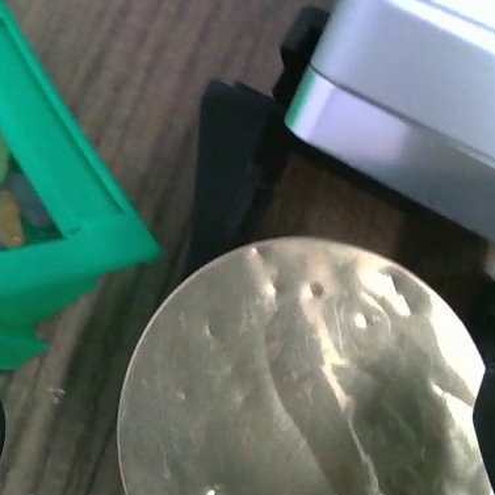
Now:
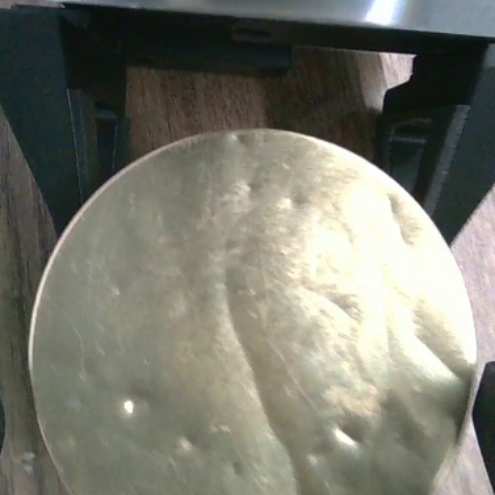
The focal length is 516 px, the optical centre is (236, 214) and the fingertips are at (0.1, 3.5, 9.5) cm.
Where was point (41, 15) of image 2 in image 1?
[257, 104]
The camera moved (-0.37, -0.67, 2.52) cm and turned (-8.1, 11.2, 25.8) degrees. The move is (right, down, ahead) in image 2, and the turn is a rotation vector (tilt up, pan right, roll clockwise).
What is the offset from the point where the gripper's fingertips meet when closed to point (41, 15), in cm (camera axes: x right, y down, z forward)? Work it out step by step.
Match in image 1: (257, 104)
Lens distortion: too large to triangulate
Depth by eye: about 10.2 cm
Right of the camera = (x - centre x) * depth / focal length = (41 - 236) * 10.2 / 516 = -3.9 cm
Down from the camera = (y - centre y) * depth / focal length = (15 - 214) * 10.2 / 516 = -3.9 cm
From the fingertips = (right, down, depth) - fingertips = (-3.9, -3.9, 10.2) - (0.1, 3.5, 9.5) = (-4.0, -7.4, 0.7) cm
Between the fingers? no
